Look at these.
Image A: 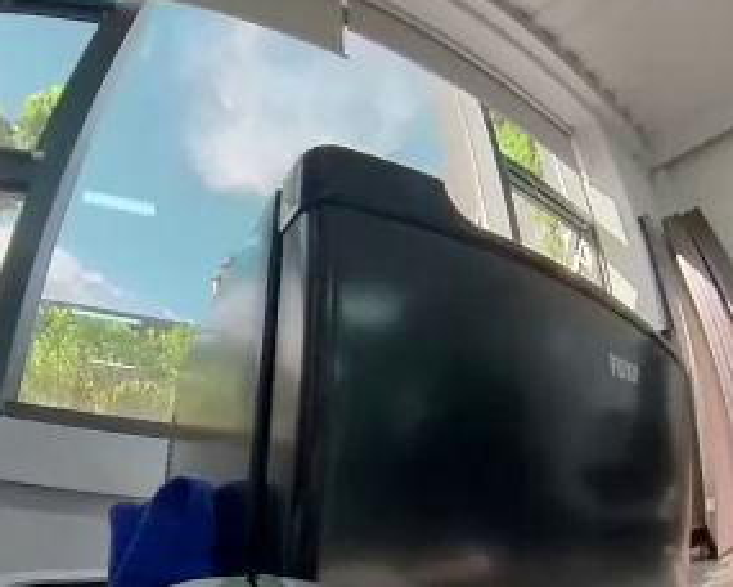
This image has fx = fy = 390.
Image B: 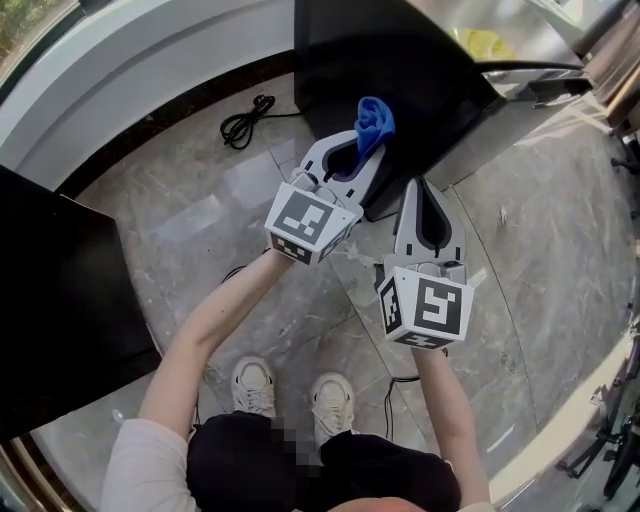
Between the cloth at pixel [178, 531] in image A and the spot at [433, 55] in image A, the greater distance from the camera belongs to the spot at [433, 55] in image A.
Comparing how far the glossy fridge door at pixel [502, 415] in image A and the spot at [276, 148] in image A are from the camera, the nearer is the glossy fridge door at pixel [502, 415] in image A.
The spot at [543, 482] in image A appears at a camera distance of 0.168 metres.
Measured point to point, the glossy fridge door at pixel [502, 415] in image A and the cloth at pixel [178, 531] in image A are 0.145 metres apart.
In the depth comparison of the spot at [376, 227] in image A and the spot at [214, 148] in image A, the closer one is the spot at [376, 227] in image A.
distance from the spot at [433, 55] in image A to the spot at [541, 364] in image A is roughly 2.255 metres
